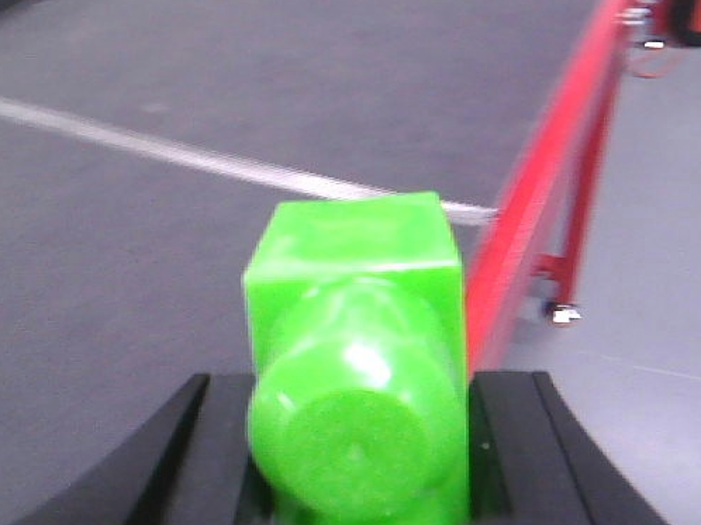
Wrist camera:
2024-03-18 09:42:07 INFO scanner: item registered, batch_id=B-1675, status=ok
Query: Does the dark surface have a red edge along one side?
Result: Yes, it does.
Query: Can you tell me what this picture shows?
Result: A bright green object with a rounded, shiny front sits between two dark gripper fingers, above a dark grey surface with a white line and a red rail along its side.
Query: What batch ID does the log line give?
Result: B-1675
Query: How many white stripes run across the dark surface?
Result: There is one white stripe.
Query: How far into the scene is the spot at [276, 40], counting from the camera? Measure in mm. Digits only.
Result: 971
